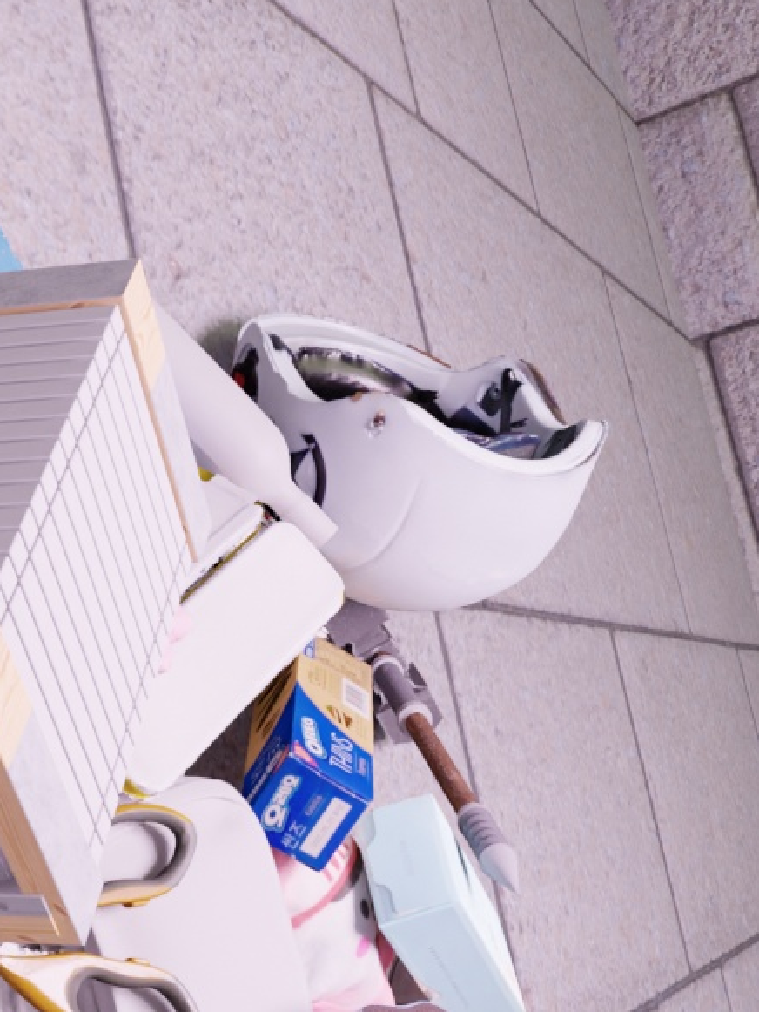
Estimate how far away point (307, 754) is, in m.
0.919
